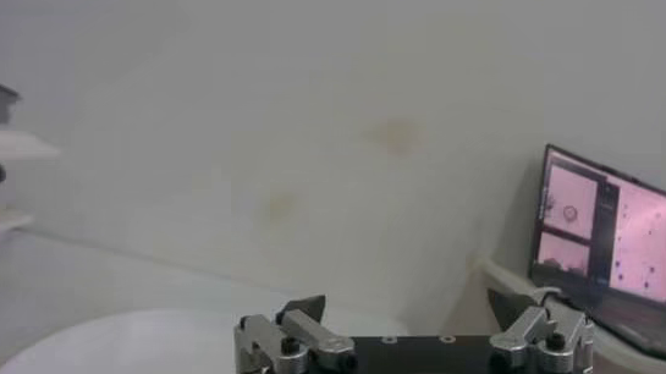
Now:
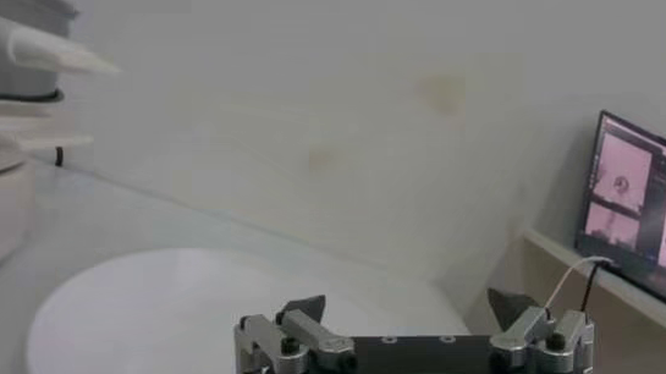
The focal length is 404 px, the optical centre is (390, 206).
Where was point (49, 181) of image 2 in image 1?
[2, 246]
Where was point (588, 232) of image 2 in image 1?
[541, 262]
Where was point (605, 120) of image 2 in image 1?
[551, 152]
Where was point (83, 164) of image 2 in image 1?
[38, 224]
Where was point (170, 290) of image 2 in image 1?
[120, 356]
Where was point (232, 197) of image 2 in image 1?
[193, 247]
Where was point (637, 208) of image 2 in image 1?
[586, 235]
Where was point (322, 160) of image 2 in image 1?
[280, 206]
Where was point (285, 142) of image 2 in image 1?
[243, 191]
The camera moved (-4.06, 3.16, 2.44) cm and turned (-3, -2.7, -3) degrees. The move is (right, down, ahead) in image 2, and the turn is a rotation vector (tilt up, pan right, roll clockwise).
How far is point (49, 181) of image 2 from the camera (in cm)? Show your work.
Match in image 1: (2, 246)
Lens distortion: small
With the camera's turn undone = (2, 246) rotated by (3, 2.7, 3) degrees = (37, 205)
Parallax in y = 205 - 181 = 24 px
Pixels from centre = 205 - 206 = -1 px
Depth = (focal length * move down - pixels from centre * move ahead) / parallax = (404 * 3.16 - (-1) * 2.44) / 24 = (1276.64 - (-2.44)) / 24 = 1279.08 / 24 = 53.3 cm
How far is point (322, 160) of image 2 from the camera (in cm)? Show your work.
Match in image 1: (280, 206)
Lens distortion: small
With the camera's turn undone = (280, 206) rotated by (3, 2.7, 3) degrees = (301, 180)
Parallax in x = 301 - 322 = -21 px
Pixels from centre = 301 - 390 = -89 px
Depth = (focal length * move right - pixels from centre * move ahead) / parallax = (404 * (-4.06) - (-89) * 2.44) / (-21) = (-1640.24 - (-217.16)) / (-21) = -1423.08 / (-21) = 67.8 cm
